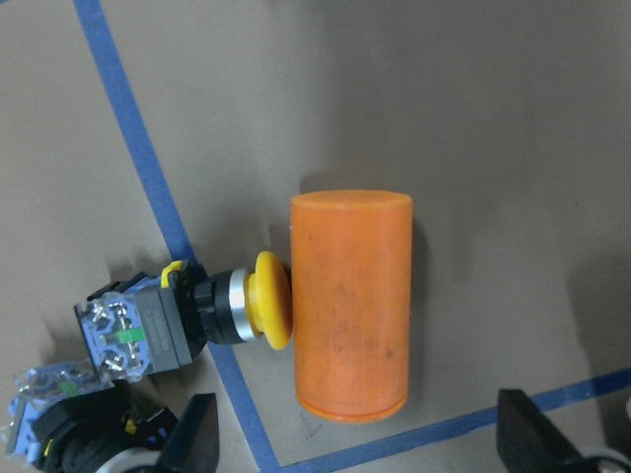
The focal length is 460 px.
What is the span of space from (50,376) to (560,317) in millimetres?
220

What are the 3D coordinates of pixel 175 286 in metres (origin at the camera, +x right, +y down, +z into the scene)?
(-0.054, 0.018, 0.173)

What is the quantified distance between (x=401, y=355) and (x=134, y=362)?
0.102 m

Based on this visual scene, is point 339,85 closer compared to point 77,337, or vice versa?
point 339,85

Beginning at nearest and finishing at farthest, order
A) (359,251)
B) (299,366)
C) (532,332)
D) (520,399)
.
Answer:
(520,399), (359,251), (299,366), (532,332)

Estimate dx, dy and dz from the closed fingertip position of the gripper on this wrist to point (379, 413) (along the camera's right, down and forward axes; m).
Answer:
(0.010, 0.008, 0.010)

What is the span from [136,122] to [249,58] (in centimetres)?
5.3

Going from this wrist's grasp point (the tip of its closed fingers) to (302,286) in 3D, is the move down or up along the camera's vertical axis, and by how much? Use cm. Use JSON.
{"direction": "up", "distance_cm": 3.9}

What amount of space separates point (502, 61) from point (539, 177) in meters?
0.050

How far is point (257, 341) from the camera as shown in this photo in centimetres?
20.8

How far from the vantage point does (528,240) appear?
0.198 meters

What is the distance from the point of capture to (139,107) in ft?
0.610

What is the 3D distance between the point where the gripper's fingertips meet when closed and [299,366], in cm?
2.9

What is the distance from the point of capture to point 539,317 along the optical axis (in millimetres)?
205

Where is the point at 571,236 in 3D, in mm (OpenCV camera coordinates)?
(110, -1, 198)

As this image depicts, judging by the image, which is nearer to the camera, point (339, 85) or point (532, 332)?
point (339, 85)

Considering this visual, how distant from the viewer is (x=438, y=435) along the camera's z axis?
0.217m

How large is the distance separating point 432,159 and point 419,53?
0.042 meters

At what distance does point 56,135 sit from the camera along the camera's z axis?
18.8 cm

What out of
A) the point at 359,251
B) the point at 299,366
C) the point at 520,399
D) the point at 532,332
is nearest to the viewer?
the point at 520,399

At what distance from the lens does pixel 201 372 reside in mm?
210

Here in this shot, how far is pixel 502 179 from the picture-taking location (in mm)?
193

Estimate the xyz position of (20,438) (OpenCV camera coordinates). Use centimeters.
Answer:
(-11.6, 7.8, 17.7)

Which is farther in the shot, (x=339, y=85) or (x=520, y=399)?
(x=339, y=85)

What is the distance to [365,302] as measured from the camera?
0.535ft

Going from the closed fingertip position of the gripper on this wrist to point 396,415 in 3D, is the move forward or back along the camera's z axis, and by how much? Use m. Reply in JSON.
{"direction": "forward", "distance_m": 0.055}

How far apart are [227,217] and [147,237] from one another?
0.118ft
